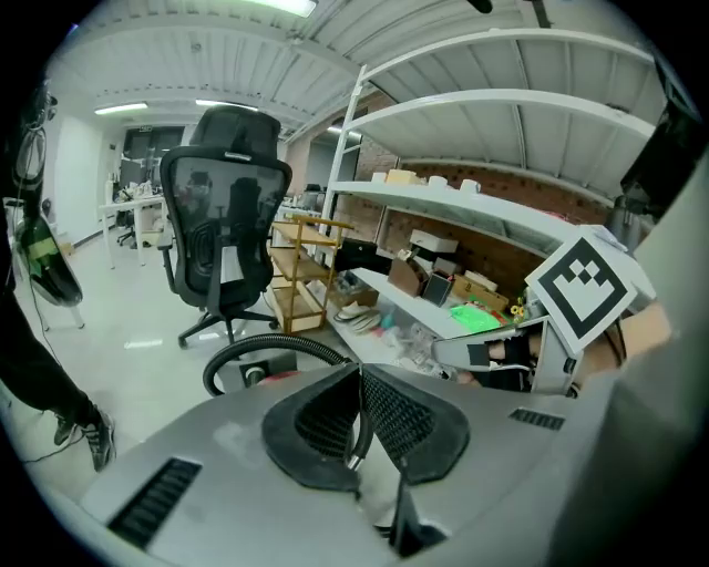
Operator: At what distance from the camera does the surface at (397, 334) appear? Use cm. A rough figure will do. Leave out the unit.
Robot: 95
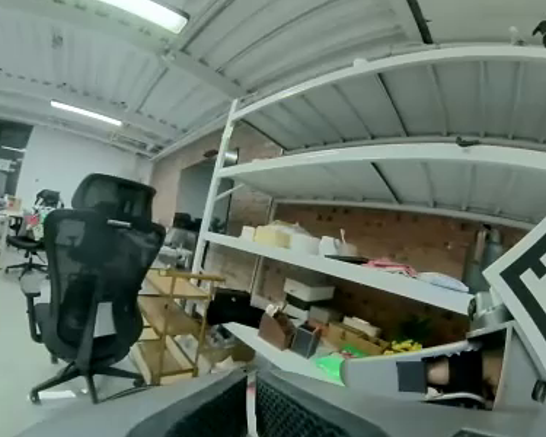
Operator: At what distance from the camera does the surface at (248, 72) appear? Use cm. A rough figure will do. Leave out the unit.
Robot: 240
